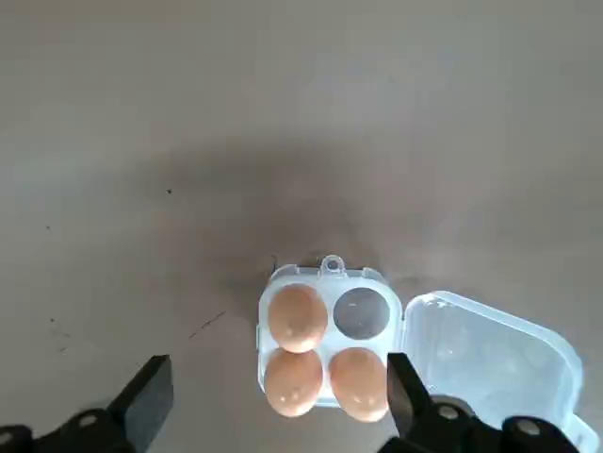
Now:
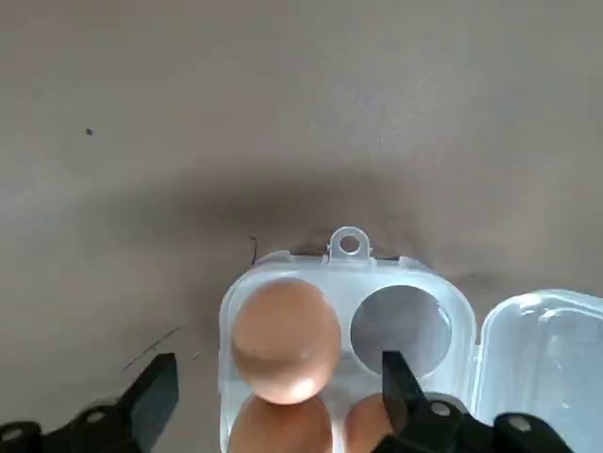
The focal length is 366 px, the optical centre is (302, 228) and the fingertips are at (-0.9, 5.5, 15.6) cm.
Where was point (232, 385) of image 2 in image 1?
[266, 344]
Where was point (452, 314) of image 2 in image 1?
[390, 304]
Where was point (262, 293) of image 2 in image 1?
[282, 293]
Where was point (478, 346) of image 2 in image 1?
[403, 321]
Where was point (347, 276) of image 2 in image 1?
[331, 282]
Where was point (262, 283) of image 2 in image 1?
[282, 287]
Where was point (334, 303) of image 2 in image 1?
[323, 298]
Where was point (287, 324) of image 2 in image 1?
[298, 311]
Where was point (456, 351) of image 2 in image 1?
[392, 324]
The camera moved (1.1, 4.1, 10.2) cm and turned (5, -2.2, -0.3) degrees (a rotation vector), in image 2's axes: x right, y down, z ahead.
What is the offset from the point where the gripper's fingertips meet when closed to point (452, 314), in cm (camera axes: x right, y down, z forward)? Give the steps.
Same point in image 1: (390, 304)
Lens distortion: small
With the camera's turn undone = (390, 304) rotated by (-5, 2.2, 0.3) degrees = (407, 340)
Disparity in x = 407 - 452 = -45 px
Pixels from centre = 407 - 302 = 105 px
Depth = (focal length · move right - pixels from centre · move ahead) / disparity = (366 · 1.1 - 105 · 10.2) / (-45) = (402.6 - 1071) / (-45) = -668.4 / (-45) = 14.9 cm
Right of the camera = (x - centre x) · depth / focal length = (452 - 302) · 14.9 / 366 = 6.1 cm
Down from the camera = (y - centre y) · depth / focal length = (314 - 228) · 14.9 / 366 = 3.5 cm
From the fingertips = (right, down, depth) - fingertips = (6.1, 3.5, 14.9) - (-0.9, 5.5, 15.6) = (7.0, -2.0, -0.7) cm
If I closed now, would that point be between the fingertips? no
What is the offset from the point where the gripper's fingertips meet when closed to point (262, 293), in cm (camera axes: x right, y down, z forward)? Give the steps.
Same point in image 1: (282, 293)
Lens distortion: small
With the camera's turn undone = (282, 293) rotated by (-5, 2.2, 0.3) degrees = (295, 326)
Disparity in x = 295 - 262 = 33 px
Pixels from centre = 295 - 302 = -7 px
Depth = (focal length · move right - pixels from centre · move ahead) / disparity = (366 · 1.1 - (-7) · 10.2) / 33 = (402.6 - (-71.4)) / 33 = 474 / 33 = 14.4 cm
Right of the camera = (x - centre x) · depth / focal length = (262 - 302) · 14.4 / 366 = -1.6 cm
Down from the camera = (y - centre y) · depth / focal length = (293 - 228) · 14.4 / 366 = 2.6 cm
From the fingertips = (right, down, depth) - fingertips = (-1.6, 2.6, 14.4) - (-0.9, 5.5, 15.6) = (-0.7, -2.9, -1.2) cm
If I closed now, would that point be between the fingertips? no
